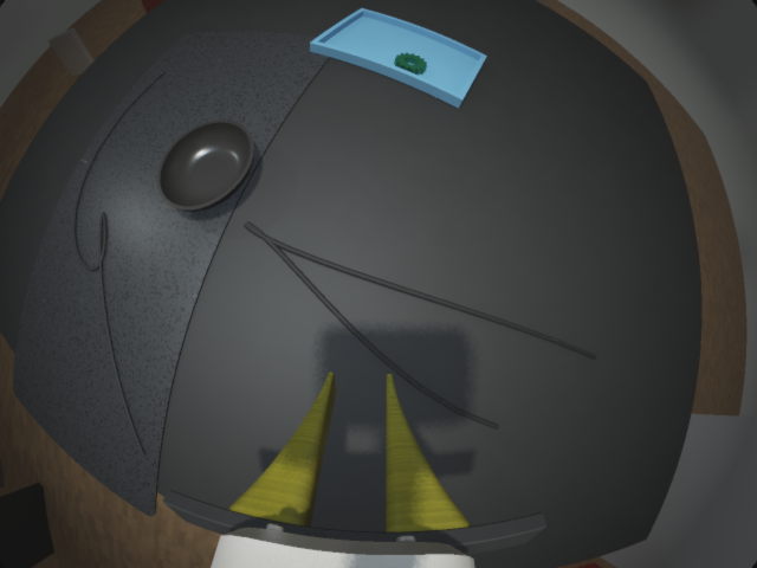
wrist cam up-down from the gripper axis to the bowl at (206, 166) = up: 0.105 m
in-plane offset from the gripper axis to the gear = right: 0.041 m, up: 0.214 m
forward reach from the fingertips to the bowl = 0.115 m
